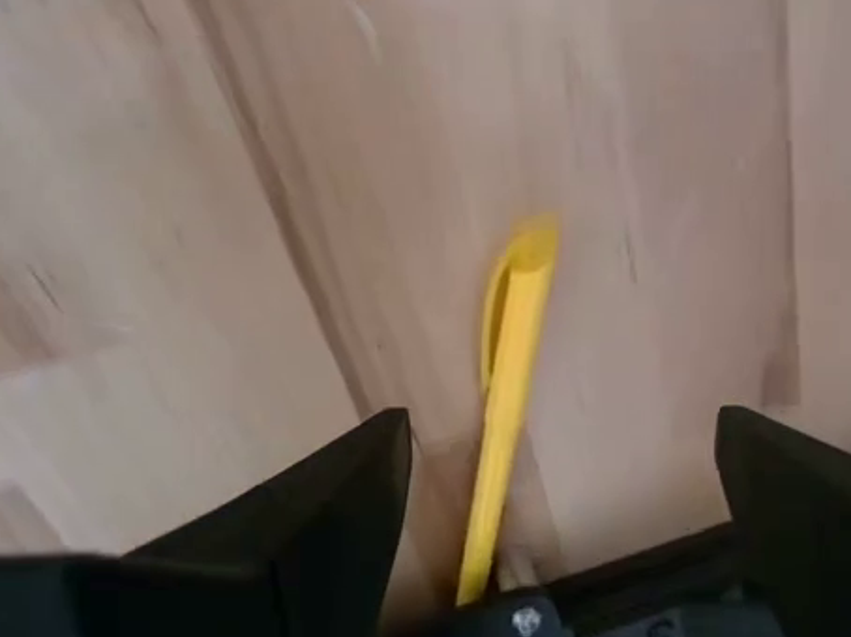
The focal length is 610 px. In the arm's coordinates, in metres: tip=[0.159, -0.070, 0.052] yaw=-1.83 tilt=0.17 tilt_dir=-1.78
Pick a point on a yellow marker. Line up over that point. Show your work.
Yellow marker: pixel (520, 281)
Going straight down, the gripper lands at: (512, 323)
Offset right in the picture ≈ 0.002 m
Offset up in the picture ≈ 0.012 m
Picture right, in the arm's axes = (cos(yaw), sin(yaw)) = (cos(-1.83), sin(-1.83)) = (-0.256, -0.967)
Picture up, in the arm's axes = (-sin(yaw), cos(yaw)) = (0.967, -0.256)
Move = offset right × picture right + offset up × picture up = 0.002 × (-0.256, -0.967) + 0.012 × (0.967, -0.256) = (0.011, -0.005) m
New position = tip + move = (0.159, -0.070) + (0.011, -0.005) = (0.170, -0.075) m
Distance to move = √(0.011² + (-0.005)²) = 0.012 m
Lined up already (within 0.02 m)? 0.012 < 0.02, so yes
